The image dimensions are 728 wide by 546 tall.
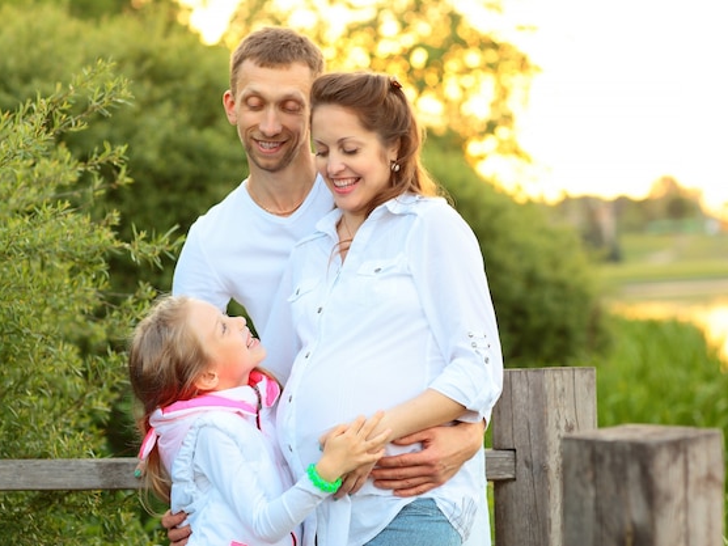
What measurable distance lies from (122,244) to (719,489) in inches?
90.8

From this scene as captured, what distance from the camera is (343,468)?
96.6 inches

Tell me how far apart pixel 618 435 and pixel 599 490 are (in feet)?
0.33

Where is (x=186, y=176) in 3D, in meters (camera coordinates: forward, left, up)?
(6.63, 1.02, 0.56)

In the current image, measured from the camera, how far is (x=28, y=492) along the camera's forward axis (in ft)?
12.3

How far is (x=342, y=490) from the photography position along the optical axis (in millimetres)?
2541

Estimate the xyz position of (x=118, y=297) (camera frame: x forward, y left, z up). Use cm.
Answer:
(632, 135, -14)

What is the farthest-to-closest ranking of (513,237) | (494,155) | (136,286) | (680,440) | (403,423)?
1. (494,155)
2. (513,237)
3. (136,286)
4. (403,423)
5. (680,440)

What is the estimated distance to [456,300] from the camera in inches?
100

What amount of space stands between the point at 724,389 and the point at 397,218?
6683 millimetres

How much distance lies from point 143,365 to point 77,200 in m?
3.60

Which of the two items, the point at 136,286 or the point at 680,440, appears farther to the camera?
the point at 136,286

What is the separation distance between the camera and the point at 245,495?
2514 millimetres

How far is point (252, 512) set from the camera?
249cm

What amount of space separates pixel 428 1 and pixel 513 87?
1.42m

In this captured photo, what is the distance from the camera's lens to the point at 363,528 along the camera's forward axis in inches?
101

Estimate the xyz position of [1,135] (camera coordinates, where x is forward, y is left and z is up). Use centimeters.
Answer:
(359, 114, 43)

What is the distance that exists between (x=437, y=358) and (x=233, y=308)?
3718 mm

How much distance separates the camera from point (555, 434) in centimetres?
313

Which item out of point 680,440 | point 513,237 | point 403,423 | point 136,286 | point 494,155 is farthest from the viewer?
point 494,155

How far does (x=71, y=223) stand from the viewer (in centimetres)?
367

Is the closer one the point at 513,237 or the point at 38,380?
the point at 38,380

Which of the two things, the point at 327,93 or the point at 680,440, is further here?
the point at 327,93
